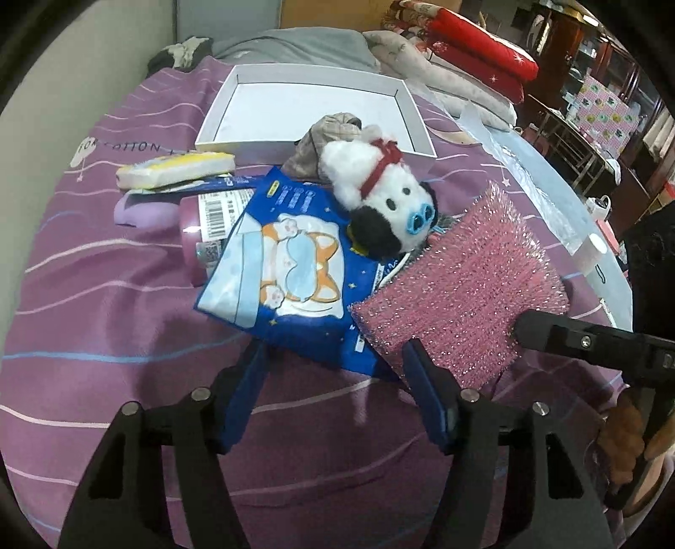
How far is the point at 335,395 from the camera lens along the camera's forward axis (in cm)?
12.1

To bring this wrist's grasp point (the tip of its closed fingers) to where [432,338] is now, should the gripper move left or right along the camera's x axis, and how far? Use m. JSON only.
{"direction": "right", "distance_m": 0.048}

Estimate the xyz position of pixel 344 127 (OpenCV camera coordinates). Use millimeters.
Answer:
(8, -120, 181)

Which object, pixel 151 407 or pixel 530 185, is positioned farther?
pixel 530 185

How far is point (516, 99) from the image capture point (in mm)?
611

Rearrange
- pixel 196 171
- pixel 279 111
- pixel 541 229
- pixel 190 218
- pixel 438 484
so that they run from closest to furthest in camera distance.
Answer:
pixel 438 484
pixel 190 218
pixel 196 171
pixel 541 229
pixel 279 111

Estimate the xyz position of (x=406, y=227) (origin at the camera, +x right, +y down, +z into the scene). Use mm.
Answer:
(38, -27, 134)

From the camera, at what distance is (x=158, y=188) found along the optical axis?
151 millimetres

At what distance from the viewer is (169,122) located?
0.233 meters

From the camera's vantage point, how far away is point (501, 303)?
0.359 feet

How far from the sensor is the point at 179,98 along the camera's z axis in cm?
25.6

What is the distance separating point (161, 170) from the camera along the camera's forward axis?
147 millimetres

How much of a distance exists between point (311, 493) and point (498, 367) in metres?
0.110

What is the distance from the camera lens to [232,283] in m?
0.115

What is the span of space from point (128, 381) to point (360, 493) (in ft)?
0.436

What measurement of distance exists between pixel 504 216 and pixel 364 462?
141mm

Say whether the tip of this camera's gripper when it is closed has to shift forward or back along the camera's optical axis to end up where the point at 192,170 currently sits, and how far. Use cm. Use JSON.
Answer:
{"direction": "forward", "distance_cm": 4.4}

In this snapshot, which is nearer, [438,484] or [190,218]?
[438,484]

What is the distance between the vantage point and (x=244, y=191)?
145 millimetres

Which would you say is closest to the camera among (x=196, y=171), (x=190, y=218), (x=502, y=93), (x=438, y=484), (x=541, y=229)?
(x=438, y=484)

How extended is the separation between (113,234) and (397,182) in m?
0.186

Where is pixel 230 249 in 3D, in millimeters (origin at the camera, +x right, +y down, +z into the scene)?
(-51, -14, 120)

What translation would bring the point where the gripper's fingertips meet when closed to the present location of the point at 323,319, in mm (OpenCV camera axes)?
(-5, -14, -4)

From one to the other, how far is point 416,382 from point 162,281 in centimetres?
15.2

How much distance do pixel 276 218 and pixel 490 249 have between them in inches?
4.38

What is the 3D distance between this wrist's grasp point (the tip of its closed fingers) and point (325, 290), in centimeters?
2.9

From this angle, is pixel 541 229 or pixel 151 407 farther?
pixel 541 229
